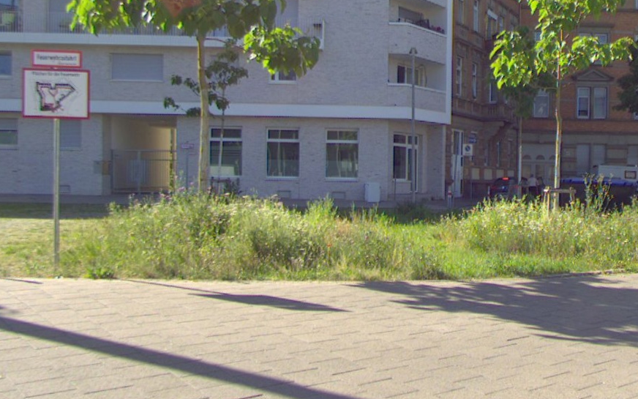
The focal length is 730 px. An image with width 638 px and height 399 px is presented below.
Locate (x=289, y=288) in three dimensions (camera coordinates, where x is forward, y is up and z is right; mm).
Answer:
(8117, -940, -302)

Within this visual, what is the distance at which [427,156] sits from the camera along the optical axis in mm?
37471

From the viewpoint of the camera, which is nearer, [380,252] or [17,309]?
[17,309]

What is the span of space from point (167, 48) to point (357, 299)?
96.7ft

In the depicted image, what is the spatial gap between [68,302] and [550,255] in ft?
23.4

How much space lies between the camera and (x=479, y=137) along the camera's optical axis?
136ft

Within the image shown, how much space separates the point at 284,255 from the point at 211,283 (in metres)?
1.76

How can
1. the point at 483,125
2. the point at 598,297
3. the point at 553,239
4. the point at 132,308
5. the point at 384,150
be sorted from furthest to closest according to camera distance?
the point at 483,125 > the point at 384,150 > the point at 553,239 > the point at 598,297 > the point at 132,308

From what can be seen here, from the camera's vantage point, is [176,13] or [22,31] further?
[22,31]

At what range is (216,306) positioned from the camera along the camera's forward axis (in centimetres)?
718

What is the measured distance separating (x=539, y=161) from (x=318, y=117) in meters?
20.3

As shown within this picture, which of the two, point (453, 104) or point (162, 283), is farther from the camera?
point (453, 104)

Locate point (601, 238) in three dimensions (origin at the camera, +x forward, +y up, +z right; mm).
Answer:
(11671, -627, 4724)

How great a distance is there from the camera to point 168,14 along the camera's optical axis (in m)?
9.71

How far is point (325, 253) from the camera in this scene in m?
10.4

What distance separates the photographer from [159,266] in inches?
370

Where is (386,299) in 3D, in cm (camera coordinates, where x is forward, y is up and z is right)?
(755, -100, 72)

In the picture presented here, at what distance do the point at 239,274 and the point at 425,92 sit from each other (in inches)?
1068

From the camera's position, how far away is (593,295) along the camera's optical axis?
799 centimetres

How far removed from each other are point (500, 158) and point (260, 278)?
3876 centimetres

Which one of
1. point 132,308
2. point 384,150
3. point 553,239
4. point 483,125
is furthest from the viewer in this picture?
point 483,125

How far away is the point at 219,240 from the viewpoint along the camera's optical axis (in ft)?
32.9

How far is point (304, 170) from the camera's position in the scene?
1375 inches
